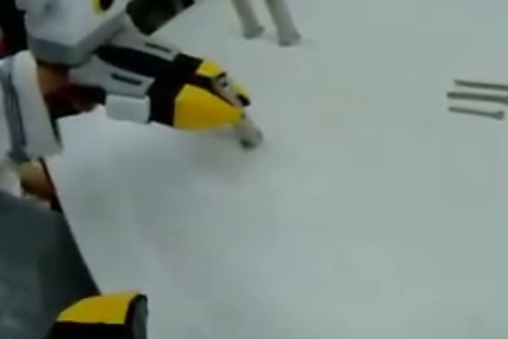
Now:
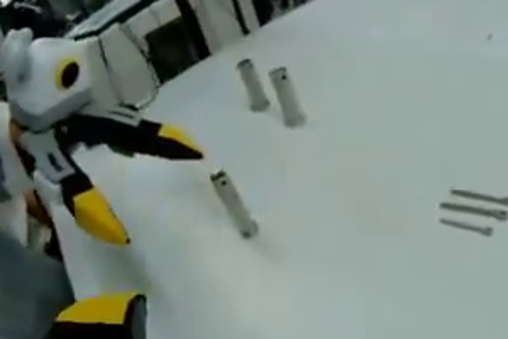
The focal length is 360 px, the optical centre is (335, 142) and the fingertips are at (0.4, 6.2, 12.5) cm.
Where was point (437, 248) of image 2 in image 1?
[448, 135]
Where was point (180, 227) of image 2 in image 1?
[182, 150]
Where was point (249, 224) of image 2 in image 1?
[253, 134]
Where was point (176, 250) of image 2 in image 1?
[179, 173]
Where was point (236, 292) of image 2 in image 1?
[243, 203]
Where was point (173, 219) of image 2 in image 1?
[175, 144]
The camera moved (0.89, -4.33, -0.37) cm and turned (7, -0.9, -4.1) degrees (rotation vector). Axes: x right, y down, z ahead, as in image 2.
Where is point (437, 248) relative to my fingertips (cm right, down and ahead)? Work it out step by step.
Match in image 1: (448, 135)
Lens distortion: too large to triangulate
Depth: about 23.1 cm
Right of the camera: about 7.0 cm
Down from the camera: about 7.2 cm
Offset = (right, down, depth) - fingertips = (7.0, 7.2, 23.1) - (0.4, 6.2, 12.5) = (6.6, 1.0, 10.6) cm
Would closing now pinch that exact spot? no
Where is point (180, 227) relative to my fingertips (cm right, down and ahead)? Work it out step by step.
Match in image 1: (182, 150)
Lens distortion: too large to triangulate
Depth: about 30.0 cm
Right of the camera: about -14.2 cm
Down from the camera: about 7.8 cm
Offset = (right, down, depth) - fingertips = (-14.2, 7.8, 30.0) - (0.4, 6.2, 12.5) = (-14.6, 1.6, 17.5) cm
Would closing now pinch that exact spot? no
